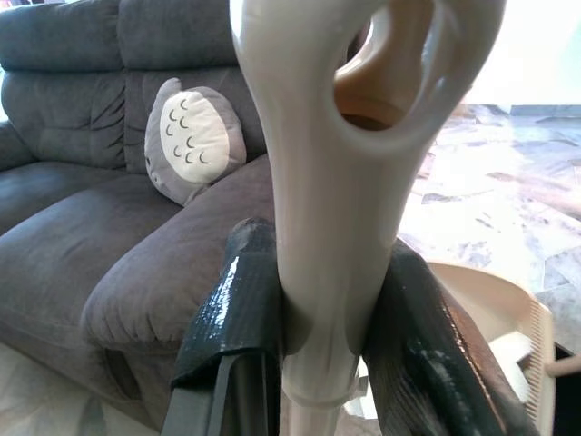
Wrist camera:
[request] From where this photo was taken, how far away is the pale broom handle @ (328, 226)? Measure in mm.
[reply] 61 mm.
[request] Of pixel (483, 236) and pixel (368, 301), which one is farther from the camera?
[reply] Pixel (483, 236).
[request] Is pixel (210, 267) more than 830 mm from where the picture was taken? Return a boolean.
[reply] False
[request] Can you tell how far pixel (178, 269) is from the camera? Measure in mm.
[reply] 518 mm.
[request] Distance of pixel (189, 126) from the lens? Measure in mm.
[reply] 860 mm.
